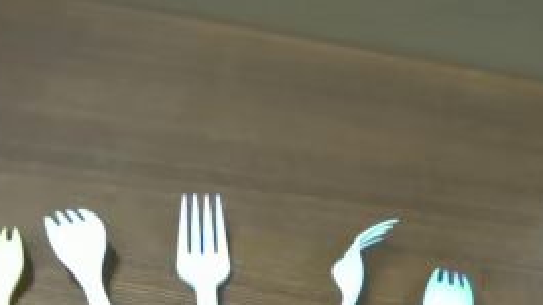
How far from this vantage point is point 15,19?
0.583 metres

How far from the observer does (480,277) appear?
1.191 feet

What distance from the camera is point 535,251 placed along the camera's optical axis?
0.388 m

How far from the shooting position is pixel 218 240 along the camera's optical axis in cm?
36.1

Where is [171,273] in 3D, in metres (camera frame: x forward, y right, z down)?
(0.343, -0.051, 0.063)

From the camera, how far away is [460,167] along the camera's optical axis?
0.460 metres

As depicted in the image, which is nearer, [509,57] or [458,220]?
[458,220]

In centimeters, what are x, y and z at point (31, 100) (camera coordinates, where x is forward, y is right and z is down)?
(47.5, -16.3, -3.4)

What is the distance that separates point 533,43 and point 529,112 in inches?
3.17

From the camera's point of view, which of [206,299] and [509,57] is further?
[509,57]

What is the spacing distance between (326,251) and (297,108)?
16.3cm

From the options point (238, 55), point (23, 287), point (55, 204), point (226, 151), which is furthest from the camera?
point (238, 55)

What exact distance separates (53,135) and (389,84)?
27.1cm

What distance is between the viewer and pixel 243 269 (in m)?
0.349

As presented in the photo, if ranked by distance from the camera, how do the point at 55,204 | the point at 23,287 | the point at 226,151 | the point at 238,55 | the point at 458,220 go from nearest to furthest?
the point at 23,287, the point at 55,204, the point at 458,220, the point at 226,151, the point at 238,55

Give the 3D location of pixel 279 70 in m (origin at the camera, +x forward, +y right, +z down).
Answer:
(0.560, 0.008, -0.066)

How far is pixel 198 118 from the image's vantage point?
478mm

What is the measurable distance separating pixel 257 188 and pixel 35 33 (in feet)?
0.861

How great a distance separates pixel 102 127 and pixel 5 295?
0.167 metres

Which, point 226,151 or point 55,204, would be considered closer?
point 55,204

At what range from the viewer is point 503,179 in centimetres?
45.3

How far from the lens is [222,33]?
606 mm

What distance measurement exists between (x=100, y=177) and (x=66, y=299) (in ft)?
0.338
